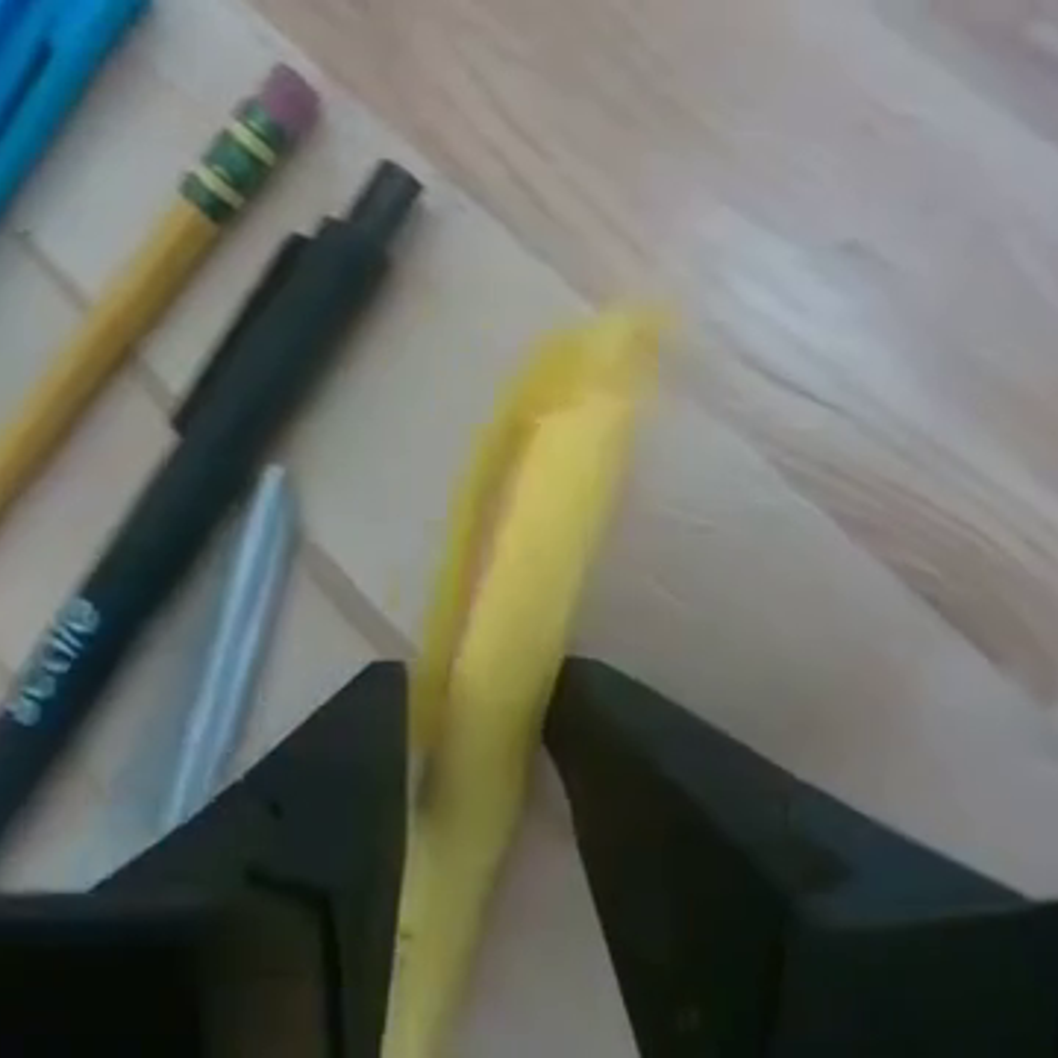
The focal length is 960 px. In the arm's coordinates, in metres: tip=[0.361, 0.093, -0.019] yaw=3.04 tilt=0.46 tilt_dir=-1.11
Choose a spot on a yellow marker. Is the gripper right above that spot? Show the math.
Yellow marker: at (509, 636)
Spot straight below the gripper: (491, 696)
Error right in the picture ≈ 0.002 m
Error up in the picture ≈ 0.007 m
Picture right, in the arm's axes = (cos(yaw), sin(yaw)) = (cos(3.04), sin(3.04)) = (-0.995, 0.101)
Picture up, in the arm's axes = (-sin(yaw), cos(yaw)) = (-0.101, -0.995)
Move = error right × picture right + error up × picture up = 0.002 × (-0.995, 0.101) + 0.007 × (-0.101, -0.995) = (-0.003, -0.007) m
New position = tip + move = (0.361, 0.093) + (-0.003, -0.007) = (0.358, 0.086) m
Distance to move = √((-0.003)² + (-0.007)²) = 0.008 m
Lined up (within 0.02 m)? 0.008 < 0.02, so yes
